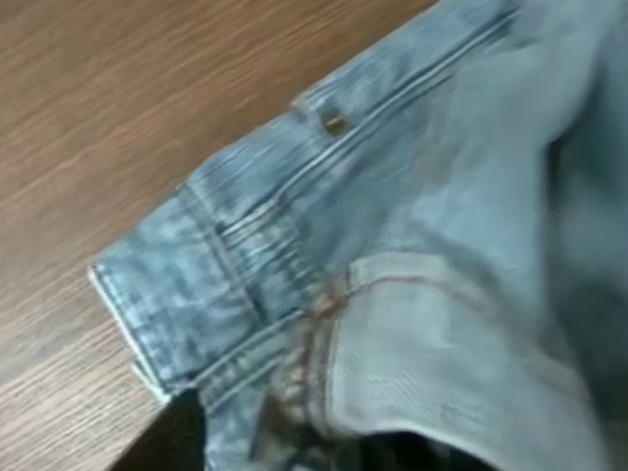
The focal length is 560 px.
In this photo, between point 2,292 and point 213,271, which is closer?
point 213,271

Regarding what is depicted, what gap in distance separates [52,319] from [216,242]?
86 millimetres

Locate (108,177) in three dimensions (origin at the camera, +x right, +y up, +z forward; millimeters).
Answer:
(-84, 24, 221)

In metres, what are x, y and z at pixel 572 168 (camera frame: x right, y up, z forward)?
(0.082, 0.021, 0.179)

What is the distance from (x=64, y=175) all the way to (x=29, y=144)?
2.1 cm

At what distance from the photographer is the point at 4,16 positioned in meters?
0.234

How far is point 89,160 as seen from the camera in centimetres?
22.3

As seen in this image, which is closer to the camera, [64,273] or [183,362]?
[183,362]

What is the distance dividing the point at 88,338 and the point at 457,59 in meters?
0.171

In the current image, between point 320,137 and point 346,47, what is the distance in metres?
0.055

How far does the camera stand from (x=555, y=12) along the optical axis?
18.2 centimetres

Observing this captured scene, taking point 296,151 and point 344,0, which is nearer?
point 296,151

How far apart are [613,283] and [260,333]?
0.110 metres

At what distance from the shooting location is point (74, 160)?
22.3 centimetres

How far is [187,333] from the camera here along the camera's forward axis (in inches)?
7.02

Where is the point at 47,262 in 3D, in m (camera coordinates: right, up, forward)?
(-0.108, -0.011, 0.219)

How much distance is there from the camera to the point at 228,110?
22.0 centimetres

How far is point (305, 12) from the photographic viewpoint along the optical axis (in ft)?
0.732

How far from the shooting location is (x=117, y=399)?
0.688ft

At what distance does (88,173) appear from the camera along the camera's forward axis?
0.222 metres
